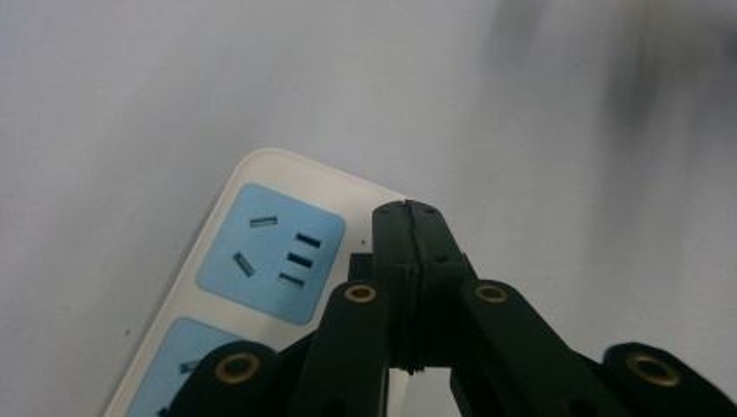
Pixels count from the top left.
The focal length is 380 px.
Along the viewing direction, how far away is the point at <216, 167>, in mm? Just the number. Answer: 149
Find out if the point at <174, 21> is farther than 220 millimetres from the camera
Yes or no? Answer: No
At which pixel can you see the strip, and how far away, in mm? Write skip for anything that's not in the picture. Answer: <261, 186>, 117 millimetres
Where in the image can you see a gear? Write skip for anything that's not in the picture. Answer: skip
